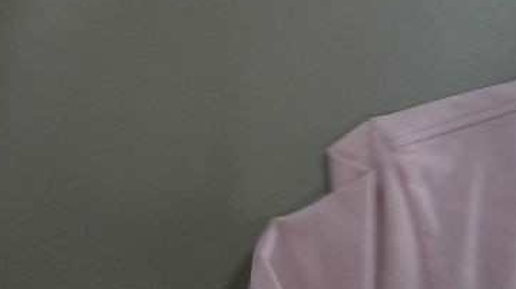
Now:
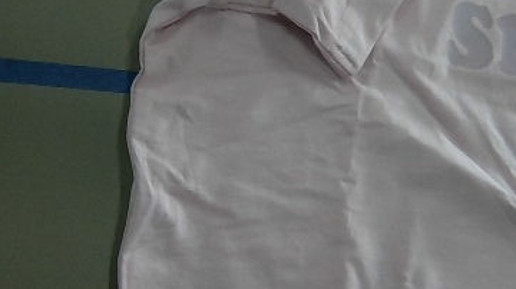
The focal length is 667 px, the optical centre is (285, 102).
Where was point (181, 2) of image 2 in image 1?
out of view
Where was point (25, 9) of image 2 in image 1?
out of view
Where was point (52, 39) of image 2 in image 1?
out of view
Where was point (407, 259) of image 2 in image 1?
out of view
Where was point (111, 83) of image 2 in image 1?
out of view
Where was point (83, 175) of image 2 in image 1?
out of view
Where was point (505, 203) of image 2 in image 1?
out of view
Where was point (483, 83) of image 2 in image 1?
out of view
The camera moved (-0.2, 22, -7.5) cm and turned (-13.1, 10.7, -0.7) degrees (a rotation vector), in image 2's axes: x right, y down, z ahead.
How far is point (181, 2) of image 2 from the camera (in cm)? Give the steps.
Match in image 1: out of view, so can't triangulate
Estimated depth ≈ 29.8 cm
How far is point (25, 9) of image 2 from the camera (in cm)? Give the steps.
Match in image 1: out of view, so can't triangulate
Estimated depth ≈ 28.1 cm
